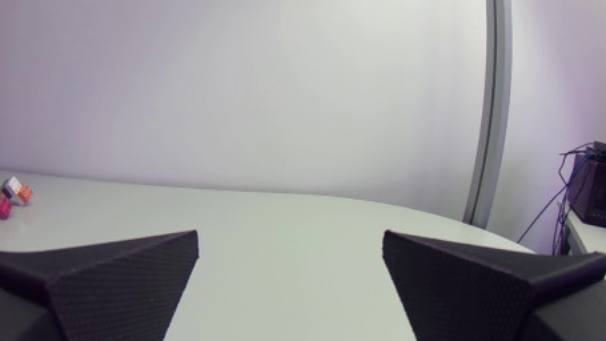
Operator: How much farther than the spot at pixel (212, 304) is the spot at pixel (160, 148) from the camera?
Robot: 41.0 cm
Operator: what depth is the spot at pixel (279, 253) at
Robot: 48.1 cm
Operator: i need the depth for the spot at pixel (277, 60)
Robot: 73.2 cm
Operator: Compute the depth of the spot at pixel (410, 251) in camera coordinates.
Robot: 9.1 cm
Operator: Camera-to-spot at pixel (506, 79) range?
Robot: 55.3 cm
